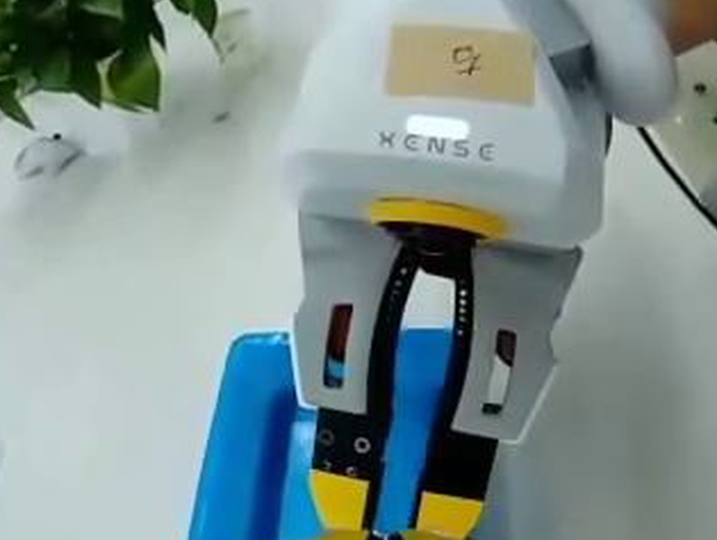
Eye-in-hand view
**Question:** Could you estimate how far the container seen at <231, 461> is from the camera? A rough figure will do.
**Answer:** 22cm

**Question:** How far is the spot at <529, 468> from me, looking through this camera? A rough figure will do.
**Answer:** 23cm

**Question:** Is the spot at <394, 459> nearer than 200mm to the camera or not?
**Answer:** no

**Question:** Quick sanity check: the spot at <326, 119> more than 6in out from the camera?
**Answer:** no

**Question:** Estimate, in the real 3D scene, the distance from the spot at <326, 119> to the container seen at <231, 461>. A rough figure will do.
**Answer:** 19cm

